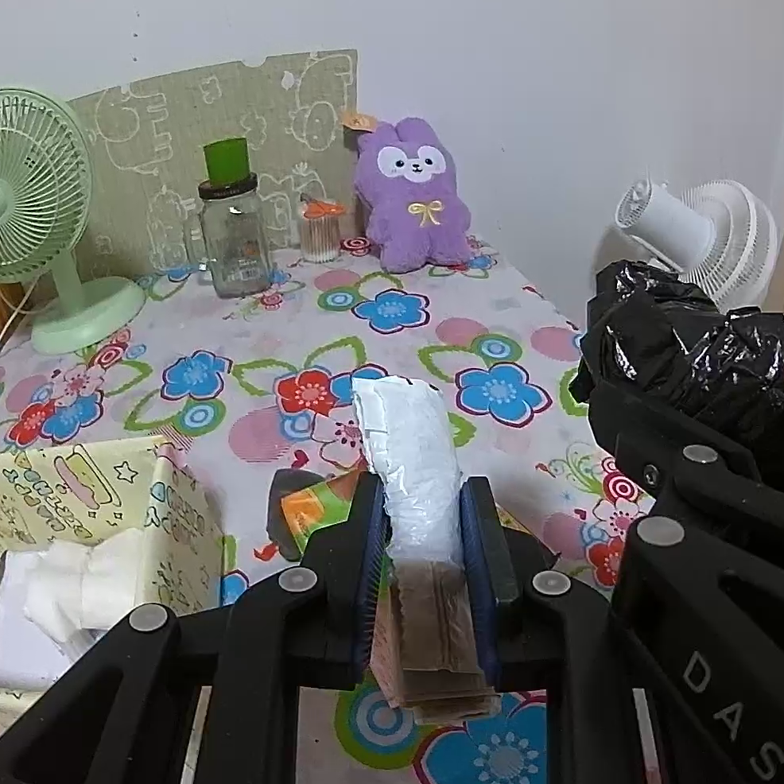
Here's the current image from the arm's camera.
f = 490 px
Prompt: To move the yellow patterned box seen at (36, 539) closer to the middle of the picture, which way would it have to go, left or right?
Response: Right

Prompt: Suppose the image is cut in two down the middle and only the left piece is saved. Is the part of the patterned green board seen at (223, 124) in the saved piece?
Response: Yes

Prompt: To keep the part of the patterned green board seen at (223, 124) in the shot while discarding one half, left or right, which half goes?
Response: Right

